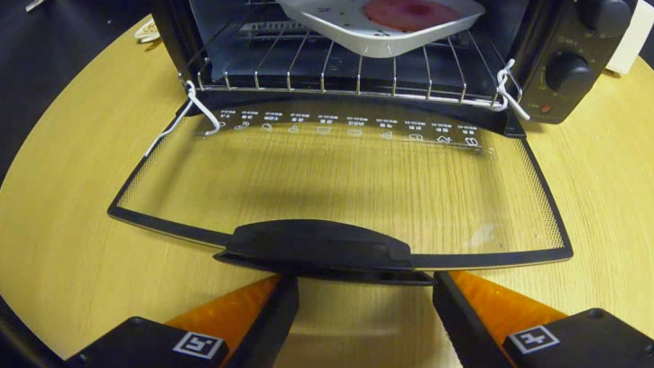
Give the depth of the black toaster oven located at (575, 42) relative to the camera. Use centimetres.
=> Roughly 11.9 centimetres
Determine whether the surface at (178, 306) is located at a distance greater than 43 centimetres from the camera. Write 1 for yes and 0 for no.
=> 0
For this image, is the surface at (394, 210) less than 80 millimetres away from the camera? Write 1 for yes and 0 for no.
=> 0
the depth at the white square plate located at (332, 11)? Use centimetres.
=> Roughly 19.0 centimetres
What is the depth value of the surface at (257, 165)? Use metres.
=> Roughly 0.225 metres
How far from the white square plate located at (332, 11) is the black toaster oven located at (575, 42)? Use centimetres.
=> Roughly 18.2 centimetres
